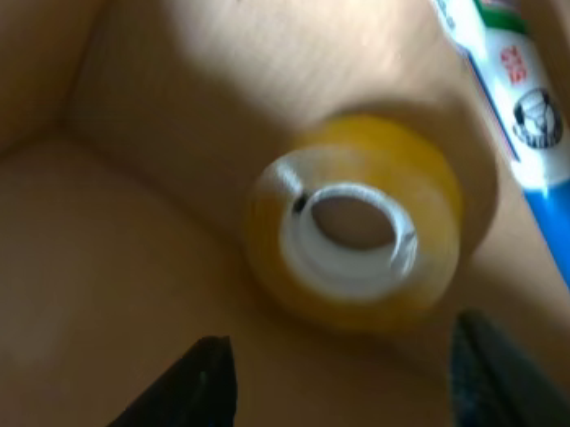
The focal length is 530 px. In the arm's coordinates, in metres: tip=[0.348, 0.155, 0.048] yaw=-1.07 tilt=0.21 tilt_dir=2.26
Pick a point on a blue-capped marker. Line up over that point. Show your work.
Blue-capped marker: at (510, 85)
Where the gripper would land: (377, 215)
Error right in the image: about 0.028 m
Error up in the image: about 0.041 m
Image right, in the arm's axes = (cos(yaw), sin(yaw)) = (cos(-1.07), sin(-1.07)) = (0.480, -0.877)
Image up, in the arm's axes = (-sin(yaw), cos(yaw)) = (0.877, 0.480)
Move = error right * image right + error up * image up = 0.028 * (0.480, -0.877) + 0.041 * (0.877, 0.480) = (0.049, -0.005) m
Goal = tip + move = (0.348, 0.155) + (0.049, -0.005) = (0.397, 0.150) m
Distance to move = sqrt(0.049^2 + (-0.005)^2) = 0.049 m
Lined up to begin with (within 0.02 m)? 0.049 >= 0.02, so no
